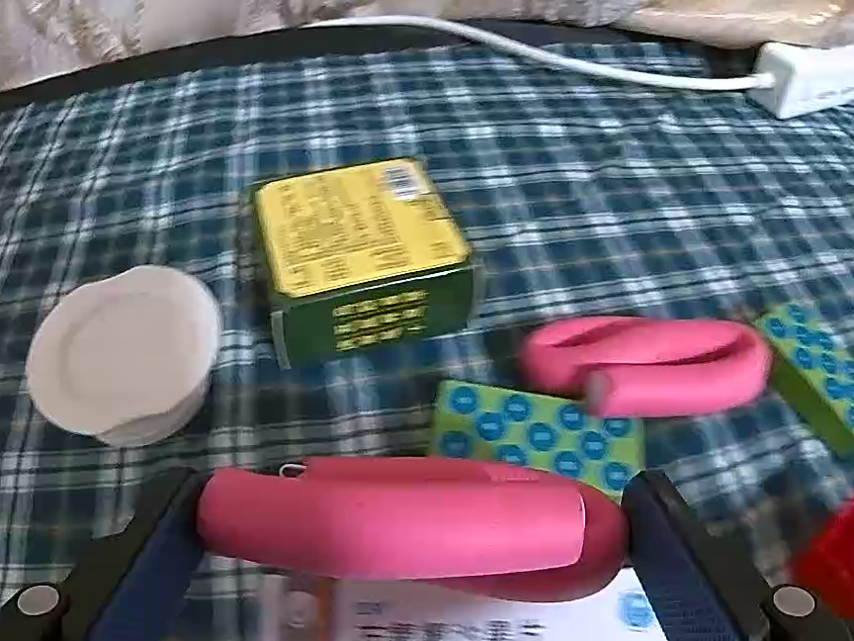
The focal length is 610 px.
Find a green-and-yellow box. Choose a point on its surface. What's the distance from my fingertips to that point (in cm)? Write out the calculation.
Where the fingertips would meet: pixel (412, 466), depth ≈ 13.1 cm
Green-and-yellow box: pixel (365, 251), depth ≈ 19.0 cm
Ahead = object depth - fingertip depth = 19.0 - 13.1 = 5.9 cm
Right of the fingertips ≈ -1.5 cm
Down from the fingertips ≈ -5.2 cm
Distance = √(ahead² + right² + down²) = √(5.9² + (-1.5)² + (-5.2)²) = 8.0 cm
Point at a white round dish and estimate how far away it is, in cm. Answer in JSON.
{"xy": [124, 354], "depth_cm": 17.4}
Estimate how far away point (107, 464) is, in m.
0.170
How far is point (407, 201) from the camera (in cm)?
20.8
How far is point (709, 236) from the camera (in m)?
0.252
